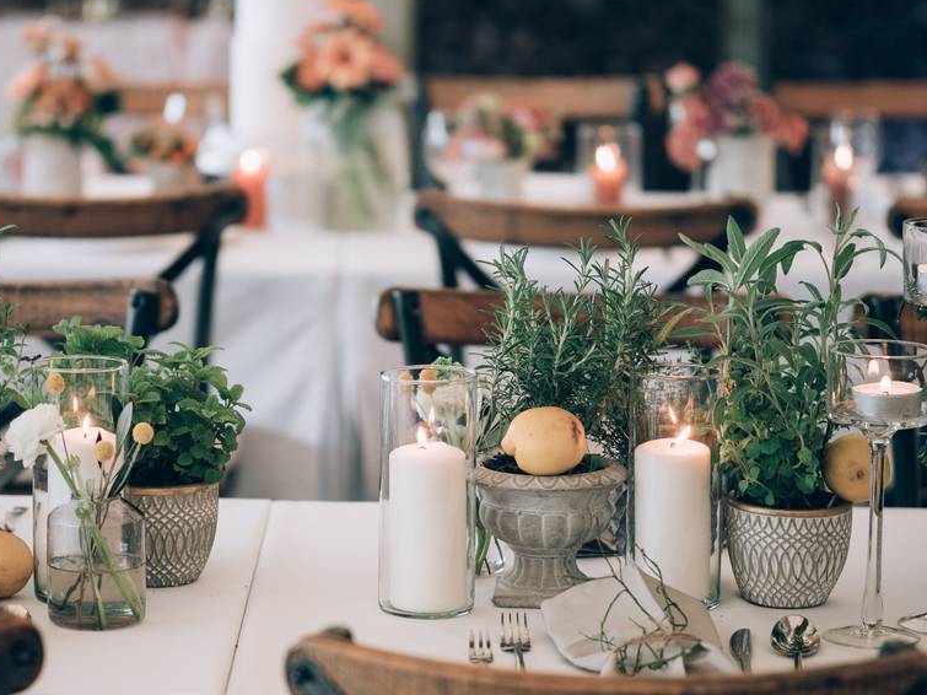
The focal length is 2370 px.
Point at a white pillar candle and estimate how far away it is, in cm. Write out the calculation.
Pixel: (427, 528)
Edges: (426, 441), (427, 612)
Size in the image = √((427 - 426)² + (612 - 441)²) = 171 px
Real size ≈ 16.0 cm
Distance = focal length · real size / size in the image = 2370 · 16.0 / 171 = 221.8 cm
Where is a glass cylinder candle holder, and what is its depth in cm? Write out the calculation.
Pixel: (427, 493)
Edges: (425, 618), (430, 367)
Size in the image = √((430 - 425)² + (618 - 367)²) = 251 px
Real size ≈ 23.5 cm
Distance = focal length · real size / size in the image = 2370 · 23.5 / 251 = 221.9 cm
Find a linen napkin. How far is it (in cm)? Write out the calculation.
Pixel: (629, 624)
Edges: (543, 609), (737, 666)
Size in the image = √((737 - 543)² + (666 - 609)²) = 202 px
Real size ≈ 18.4 cm
Distance = focal length · real size / size in the image = 2370 · 18.4 / 202 = 215.9 cm
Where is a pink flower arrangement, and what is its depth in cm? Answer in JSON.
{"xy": [340, 37], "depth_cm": 447.7}
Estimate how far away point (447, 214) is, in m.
3.75
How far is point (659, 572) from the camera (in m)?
2.20
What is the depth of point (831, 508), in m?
2.28
